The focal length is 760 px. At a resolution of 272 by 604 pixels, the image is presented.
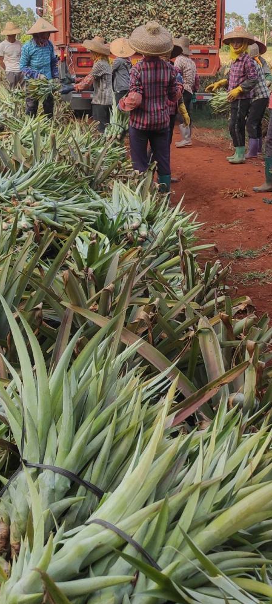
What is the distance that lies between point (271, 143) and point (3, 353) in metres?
7.47

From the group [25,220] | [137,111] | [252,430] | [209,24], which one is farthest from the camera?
[209,24]

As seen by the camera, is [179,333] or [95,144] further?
[95,144]

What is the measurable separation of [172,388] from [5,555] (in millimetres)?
469

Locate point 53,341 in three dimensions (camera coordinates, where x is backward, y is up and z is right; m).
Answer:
(-2.26, -0.12, -0.24)

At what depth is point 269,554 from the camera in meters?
1.32

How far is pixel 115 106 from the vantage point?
8043 mm

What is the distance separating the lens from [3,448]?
1476mm

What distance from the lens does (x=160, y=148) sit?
26.0ft

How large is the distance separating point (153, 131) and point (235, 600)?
22.7 ft

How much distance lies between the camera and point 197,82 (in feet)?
43.5

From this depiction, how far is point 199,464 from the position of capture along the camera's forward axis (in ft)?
4.45

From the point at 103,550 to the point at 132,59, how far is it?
8.53 m

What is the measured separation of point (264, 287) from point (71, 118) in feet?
13.0

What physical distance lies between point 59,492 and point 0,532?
0.12m

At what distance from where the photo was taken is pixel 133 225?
3.56 meters

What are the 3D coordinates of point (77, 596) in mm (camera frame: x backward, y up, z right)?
(-1102, -425, -84)

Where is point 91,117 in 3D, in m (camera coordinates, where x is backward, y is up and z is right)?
(-11.69, 2.85, -0.69)

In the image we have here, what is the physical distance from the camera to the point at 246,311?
2.91 m

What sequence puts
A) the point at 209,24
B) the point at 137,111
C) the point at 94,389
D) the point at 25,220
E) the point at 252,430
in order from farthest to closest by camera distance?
1. the point at 209,24
2. the point at 137,111
3. the point at 25,220
4. the point at 252,430
5. the point at 94,389

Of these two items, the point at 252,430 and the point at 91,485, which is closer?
the point at 91,485

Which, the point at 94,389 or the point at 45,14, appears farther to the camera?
the point at 45,14

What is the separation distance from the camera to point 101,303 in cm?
232
